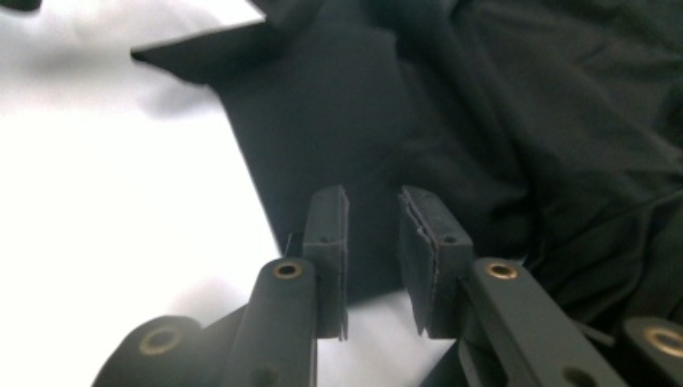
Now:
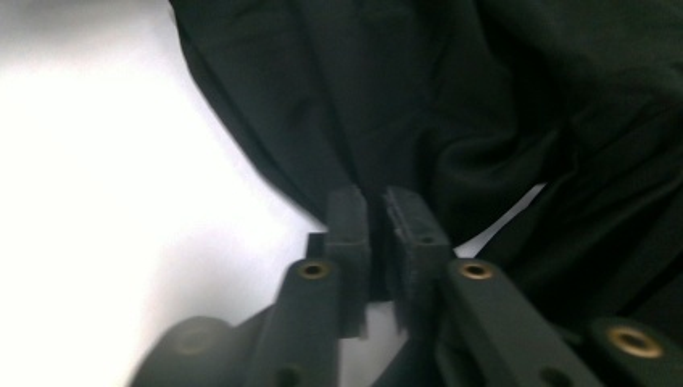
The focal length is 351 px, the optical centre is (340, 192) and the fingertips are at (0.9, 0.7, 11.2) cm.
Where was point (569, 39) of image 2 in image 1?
[539, 134]
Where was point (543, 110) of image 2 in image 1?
[517, 198]
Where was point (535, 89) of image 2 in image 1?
[510, 177]
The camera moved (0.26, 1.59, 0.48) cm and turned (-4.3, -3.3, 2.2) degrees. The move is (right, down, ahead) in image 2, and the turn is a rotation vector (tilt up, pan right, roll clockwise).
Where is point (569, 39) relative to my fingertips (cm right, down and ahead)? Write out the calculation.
Same point in image 1: (539, 134)
Lens distortion: small
Without the rotation = (539, 134) rotated by (4.3, 3.3, -2.2) degrees = (567, 95)
Disparity in y = 95 − 39 = 56 px
Pixels from centre = 95 − 192 = -97 px
Depth = (focal length × move down − pixels from centre × move ahead) / disparity = (351 × 1.59 − (-97) × 0.48) / 56 = (558.09 − (-46.56)) / 56 = 604.65 / 56 = 10.8 cm
Right of the camera = (x − centre x) × depth / focal length = (569 − 340) × 10.8 / 351 = 7.0 cm
Down from the camera = (y − centre y) × depth / focal length = (39 − 192) × 10.8 / 351 = -4.7 cm
Offset = (right, down, depth) − fingertips = (7.0, -4.7, 10.8) − (0.9, 0.7, 11.2) = (6.1, -5.4, -0.4) cm
Would closing now pinch that exact spot? no
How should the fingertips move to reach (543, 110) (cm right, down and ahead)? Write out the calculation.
Same point in image 1: (517, 198)
Lens distortion: small
Without the rotation = (517, 198) rotated by (4.3, 3.3, -2.2) degrees = (543, 164)
Disparity in y = 164 − 110 = 54 px
Pixels from centre = 164 − 192 = -28 px
Depth = (focal length × move down − pixels from centre × move ahead) / disparity = (351 × 1.59 − (-28) × 0.48) / 54 = (558.09 − (-13.44)) / 54 = 571.53 / 54 = 10.6 cm
Right of the camera = (x − centre x) × depth / focal length = (543 − 340) × 10.6 / 351 = 6.1 cm
Down from the camera = (y − centre y) × depth / focal length = (110 − 192) × 10.6 / 351 = -2.5 cm
Offset = (right, down, depth) − fingertips = (6.1, -2.5, 10.6) − (0.9, 0.7, 11.2) = (5.2, -3.2, -0.6) cm
Would closing now pinch that exact spot? no
